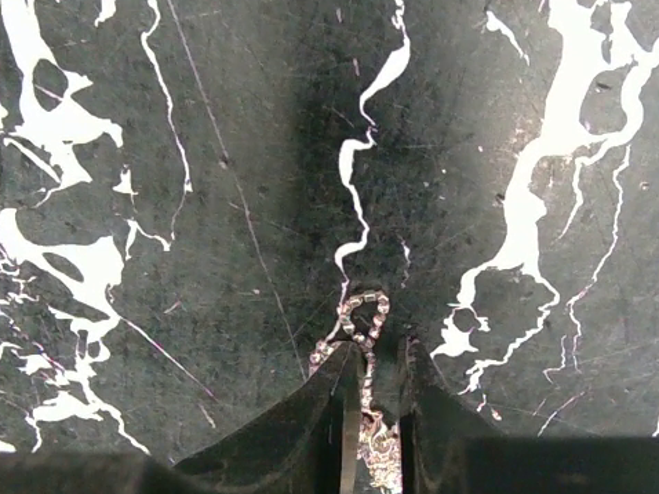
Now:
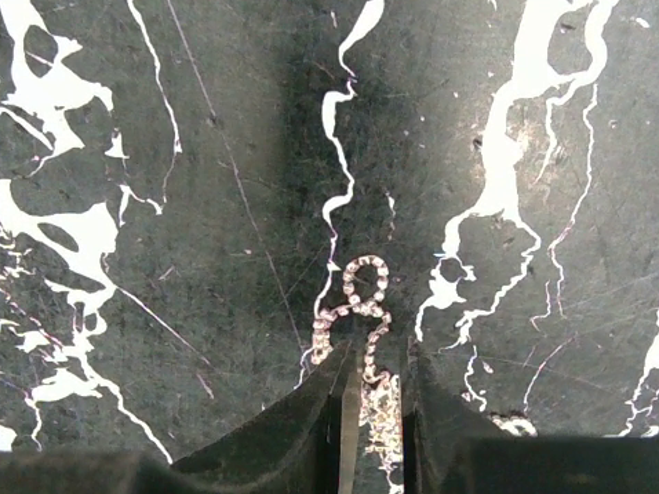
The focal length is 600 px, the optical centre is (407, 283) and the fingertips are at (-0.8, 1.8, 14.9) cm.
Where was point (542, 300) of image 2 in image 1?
[557, 353]
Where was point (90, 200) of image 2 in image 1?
[96, 233]
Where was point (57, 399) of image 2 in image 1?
[57, 420]
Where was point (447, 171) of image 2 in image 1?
[466, 224]
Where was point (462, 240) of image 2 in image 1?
[478, 292]
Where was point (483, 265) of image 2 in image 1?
[498, 317]
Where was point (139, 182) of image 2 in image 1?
[147, 218]
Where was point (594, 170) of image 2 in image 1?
[621, 230]
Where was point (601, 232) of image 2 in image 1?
[624, 291]
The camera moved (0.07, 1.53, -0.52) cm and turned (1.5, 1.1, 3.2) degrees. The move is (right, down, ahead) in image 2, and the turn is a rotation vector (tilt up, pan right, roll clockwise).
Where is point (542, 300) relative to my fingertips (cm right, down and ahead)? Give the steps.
Same point in image 1: (557, 353)
Lens distortion: small
With the camera's turn undone = (557, 353) rotated by (-1.5, -1.1, -3.2) degrees = (549, 360)
Parallax in y = 360 - 300 = 60 px
Pixels from centre = 360 - 283 = 77 px
Depth = (focal length * move down - pixels from centre * move ahead) / parallax = (600 * 1.53 - 77 * (-0.52)) / 60 = (918 - (-40.04)) / 60 = 958.04 / 60 = 16.0 cm
Right of the camera = (x - centre x) * depth / focal length = (542 - 407) * 16.0 / 600 = 3.6 cm
Down from the camera = (y - centre y) * depth / focal length = (300 - 283) * 16.0 / 600 = 0.5 cm
From the fingertips = (right, down, depth) - fingertips = (3.6, 0.5, 16.0) - (-0.8, 1.8, 14.9) = (4.4, -1.3, 1.1) cm
Is that point where the fingertips would close? no
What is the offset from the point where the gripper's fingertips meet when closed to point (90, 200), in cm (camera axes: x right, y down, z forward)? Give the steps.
Same point in image 1: (96, 233)
Lens distortion: small
With the camera's turn undone = (96, 233) rotated by (-1.5, -1.1, -3.2) degrees = (80, 266)
Parallax in y = 266 - 200 = 66 px
Pixels from centre = 266 - 283 = -17 px
Depth = (focal length * move down - pixels from centre * move ahead) / parallax = (600 * 1.53 - (-17) * (-0.52)) / 66 = (918 - 8.84) / 66 = 909.16 / 66 = 13.8 cm
Right of the camera = (x - centre x) * depth / focal length = (90 - 407) * 13.8 / 600 = -7.3 cm
Down from the camera = (y - centre y) * depth / focal length = (200 - 283) * 13.8 / 600 = -1.9 cm
From the fingertips = (right, down, depth) - fingertips = (-7.3, -1.9, 13.8) - (-0.8, 1.8, 14.9) = (-6.5, -3.7, -1.1) cm
Is that point where the fingertips would close? no
